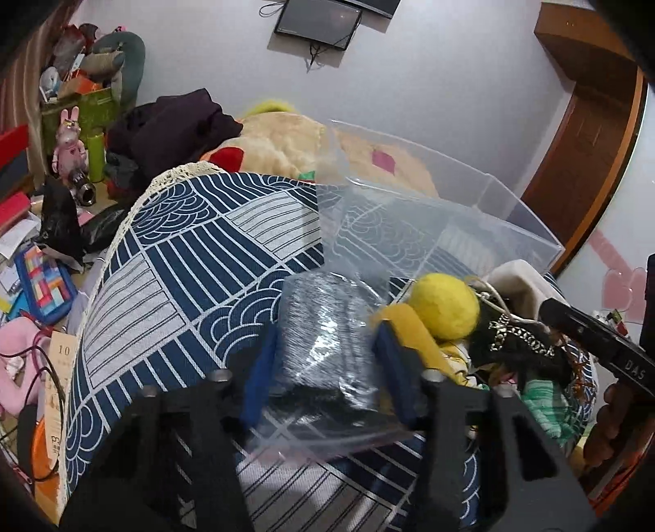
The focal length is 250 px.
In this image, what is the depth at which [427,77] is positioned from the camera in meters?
1.133

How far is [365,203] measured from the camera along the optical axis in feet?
0.448

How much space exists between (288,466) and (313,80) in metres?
1.530

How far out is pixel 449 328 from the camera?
0.432ft

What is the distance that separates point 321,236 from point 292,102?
137.2 centimetres

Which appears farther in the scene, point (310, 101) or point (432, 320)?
point (310, 101)

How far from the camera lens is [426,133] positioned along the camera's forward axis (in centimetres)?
141.3

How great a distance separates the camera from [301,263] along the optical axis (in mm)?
175

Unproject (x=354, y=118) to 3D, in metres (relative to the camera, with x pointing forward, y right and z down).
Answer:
(1.319, 0.155, -0.872)

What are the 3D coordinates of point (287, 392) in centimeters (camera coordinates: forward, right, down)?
(8.9, -1.6, 5.0)

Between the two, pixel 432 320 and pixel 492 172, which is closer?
pixel 432 320

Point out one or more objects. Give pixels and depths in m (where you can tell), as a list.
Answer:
- pink bunny toy [70, 139]
- yellow ball [444, 301]: 0.133 m
- colourful pouch [43, 287]
- clear plastic bin [442, 229]

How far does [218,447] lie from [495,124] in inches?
83.78

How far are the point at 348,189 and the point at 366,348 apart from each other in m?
0.080

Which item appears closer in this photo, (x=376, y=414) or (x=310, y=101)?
(x=376, y=414)

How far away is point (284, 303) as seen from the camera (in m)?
0.111

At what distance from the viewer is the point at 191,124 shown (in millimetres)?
432

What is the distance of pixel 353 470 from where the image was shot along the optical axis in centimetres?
9.0
